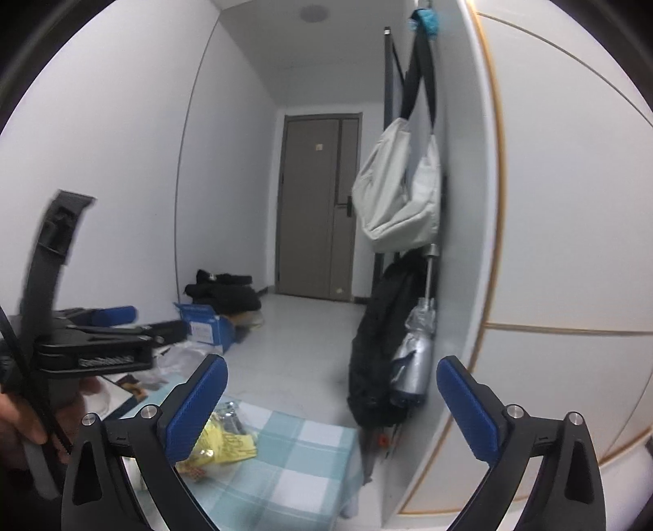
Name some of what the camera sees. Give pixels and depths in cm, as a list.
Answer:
- cloth (294, 462): 33.9 cm

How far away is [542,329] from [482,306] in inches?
5.05

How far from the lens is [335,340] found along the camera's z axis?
1.750 m

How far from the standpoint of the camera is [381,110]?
214.4cm

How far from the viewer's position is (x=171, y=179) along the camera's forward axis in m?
1.121

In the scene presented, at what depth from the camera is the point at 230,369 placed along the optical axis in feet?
4.167

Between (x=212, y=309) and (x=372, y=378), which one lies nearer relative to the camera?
(x=372, y=378)

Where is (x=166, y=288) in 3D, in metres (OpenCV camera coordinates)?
(-0.959, 0.029, 1.221)

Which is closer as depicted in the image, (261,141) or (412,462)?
(412,462)

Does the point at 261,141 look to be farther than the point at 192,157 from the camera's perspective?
Yes

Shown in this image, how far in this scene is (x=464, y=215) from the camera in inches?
13.89

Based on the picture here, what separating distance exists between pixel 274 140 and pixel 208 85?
1.258 metres

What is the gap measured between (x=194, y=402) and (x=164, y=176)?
4.798 feet

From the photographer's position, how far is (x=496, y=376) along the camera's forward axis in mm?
310

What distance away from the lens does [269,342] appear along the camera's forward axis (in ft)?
5.405

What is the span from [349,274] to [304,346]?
45.30 inches

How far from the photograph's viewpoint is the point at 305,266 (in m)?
2.673

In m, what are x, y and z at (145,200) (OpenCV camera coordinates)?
(-0.953, -0.418, 0.964)
